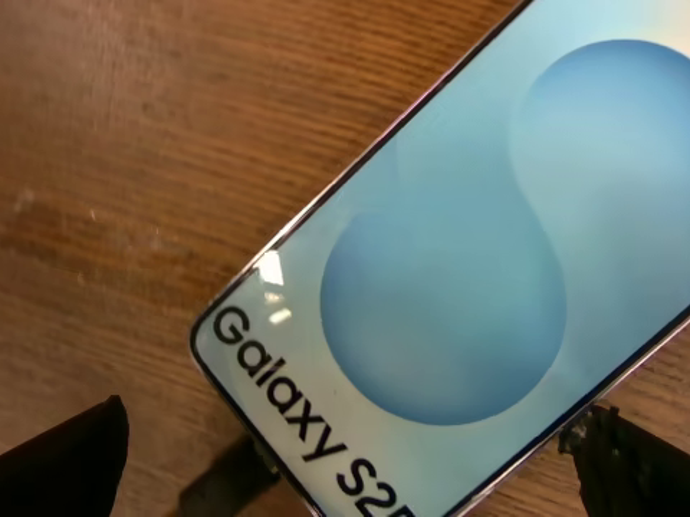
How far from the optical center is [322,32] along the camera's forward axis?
0.361ft

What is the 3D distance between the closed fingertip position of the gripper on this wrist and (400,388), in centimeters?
1.4

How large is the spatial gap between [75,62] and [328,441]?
0.111 meters

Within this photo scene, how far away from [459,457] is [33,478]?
0.253 ft

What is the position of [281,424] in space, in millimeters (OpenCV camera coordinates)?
(-14, 37, 104)

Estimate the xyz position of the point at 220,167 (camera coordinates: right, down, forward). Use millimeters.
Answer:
(-30, -22, 114)

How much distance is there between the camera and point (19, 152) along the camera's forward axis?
120 mm

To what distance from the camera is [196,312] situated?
0.116 meters

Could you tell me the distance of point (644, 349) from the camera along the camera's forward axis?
9.6 cm

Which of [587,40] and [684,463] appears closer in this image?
[684,463]

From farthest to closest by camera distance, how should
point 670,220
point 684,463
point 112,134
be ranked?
point 112,134, point 670,220, point 684,463

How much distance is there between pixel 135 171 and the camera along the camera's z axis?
0.116 metres

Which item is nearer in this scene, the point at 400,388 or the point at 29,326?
the point at 400,388

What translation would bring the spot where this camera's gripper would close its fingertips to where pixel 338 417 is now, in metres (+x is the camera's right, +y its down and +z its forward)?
(-0.003, 0.000, 0.007)

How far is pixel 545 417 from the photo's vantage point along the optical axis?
97 mm

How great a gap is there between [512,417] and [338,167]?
0.222ft

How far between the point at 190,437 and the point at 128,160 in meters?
0.071

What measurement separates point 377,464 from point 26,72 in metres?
0.129

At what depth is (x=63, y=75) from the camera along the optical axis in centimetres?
11.8

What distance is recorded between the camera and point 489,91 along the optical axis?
0.327 feet

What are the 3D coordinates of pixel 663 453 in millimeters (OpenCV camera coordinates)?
(49, 30, 70)

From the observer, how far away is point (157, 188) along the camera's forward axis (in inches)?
4.56

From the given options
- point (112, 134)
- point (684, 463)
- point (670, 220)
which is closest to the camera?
point (684, 463)

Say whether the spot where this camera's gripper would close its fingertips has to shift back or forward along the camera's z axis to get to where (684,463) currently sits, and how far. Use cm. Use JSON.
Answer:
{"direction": "back", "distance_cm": 2.8}

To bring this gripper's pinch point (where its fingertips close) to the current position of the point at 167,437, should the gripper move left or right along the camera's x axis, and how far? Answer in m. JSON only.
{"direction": "left", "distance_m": 0.046}

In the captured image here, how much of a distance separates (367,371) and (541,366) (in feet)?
0.121

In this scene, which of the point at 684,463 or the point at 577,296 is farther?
the point at 577,296
